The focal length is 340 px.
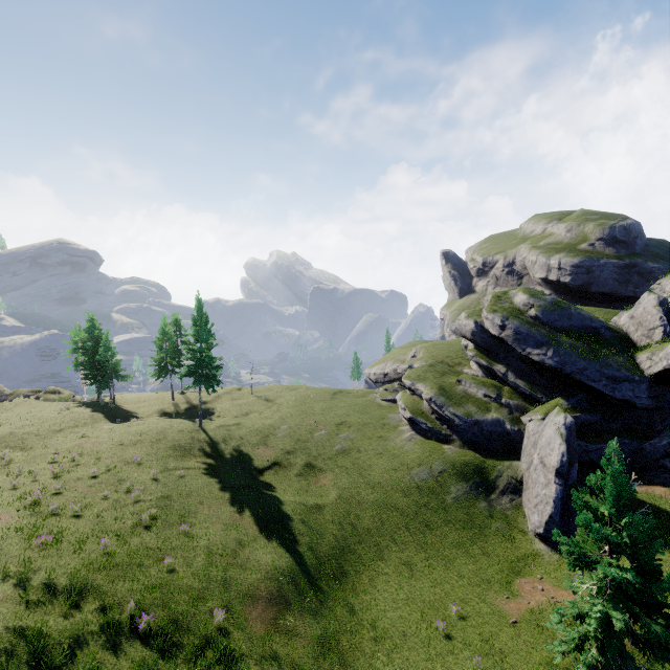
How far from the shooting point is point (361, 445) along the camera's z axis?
36219 mm

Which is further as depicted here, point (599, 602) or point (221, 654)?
point (221, 654)

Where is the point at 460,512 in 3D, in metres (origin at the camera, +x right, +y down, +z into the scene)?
(10.05, 14.26, 26.92)

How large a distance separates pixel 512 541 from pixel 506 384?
618 inches

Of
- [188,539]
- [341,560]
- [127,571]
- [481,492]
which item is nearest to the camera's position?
[127,571]

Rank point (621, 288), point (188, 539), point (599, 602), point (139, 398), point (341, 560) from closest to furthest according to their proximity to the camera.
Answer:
point (599, 602), point (188, 539), point (341, 560), point (621, 288), point (139, 398)

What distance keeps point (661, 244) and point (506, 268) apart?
22.0 metres

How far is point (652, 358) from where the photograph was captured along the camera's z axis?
26.3 meters

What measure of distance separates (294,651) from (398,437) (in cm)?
2245

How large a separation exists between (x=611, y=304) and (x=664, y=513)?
36.9 metres

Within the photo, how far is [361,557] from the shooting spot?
938 inches

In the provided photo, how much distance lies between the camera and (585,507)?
42.1ft

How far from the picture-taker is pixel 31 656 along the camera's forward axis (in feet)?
38.5

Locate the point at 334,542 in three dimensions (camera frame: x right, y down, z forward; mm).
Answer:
(-38, 15130, 24391)

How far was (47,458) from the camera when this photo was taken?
29.2 meters

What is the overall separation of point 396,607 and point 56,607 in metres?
17.1

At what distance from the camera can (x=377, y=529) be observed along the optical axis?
2606cm

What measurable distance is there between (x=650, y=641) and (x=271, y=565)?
17.6m

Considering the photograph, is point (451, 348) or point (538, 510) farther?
point (451, 348)

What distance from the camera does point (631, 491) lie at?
1177cm

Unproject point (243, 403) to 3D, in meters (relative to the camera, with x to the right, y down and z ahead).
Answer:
(-13.80, 10.33, 50.47)

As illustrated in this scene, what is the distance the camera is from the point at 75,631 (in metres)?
13.2

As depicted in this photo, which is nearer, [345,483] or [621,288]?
[345,483]
